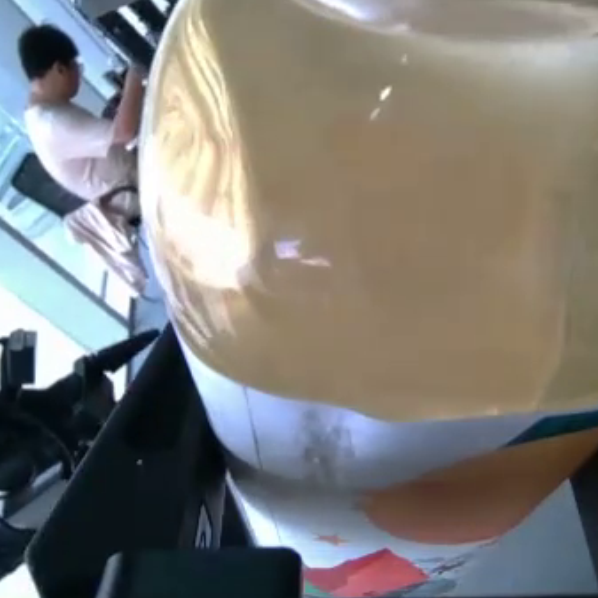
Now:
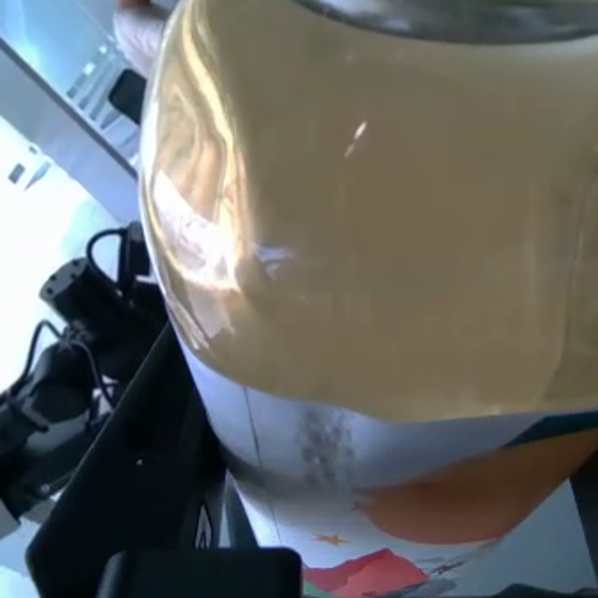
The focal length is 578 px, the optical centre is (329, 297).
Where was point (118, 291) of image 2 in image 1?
[1, 402]
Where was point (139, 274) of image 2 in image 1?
[24, 382]
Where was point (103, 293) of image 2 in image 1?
out of view
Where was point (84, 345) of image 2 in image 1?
out of view
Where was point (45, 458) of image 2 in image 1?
out of view
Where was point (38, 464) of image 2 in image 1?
out of view
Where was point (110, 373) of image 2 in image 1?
out of view
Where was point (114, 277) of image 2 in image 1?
out of view
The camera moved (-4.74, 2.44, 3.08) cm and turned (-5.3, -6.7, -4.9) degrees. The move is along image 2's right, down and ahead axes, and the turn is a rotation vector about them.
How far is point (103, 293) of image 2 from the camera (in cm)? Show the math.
In image 1: out of view, so can't triangulate
Depth by eye: about 49.0 cm
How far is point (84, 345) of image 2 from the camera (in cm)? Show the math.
In image 1: out of view, so can't triangulate
Depth by eye: about 49.1 cm
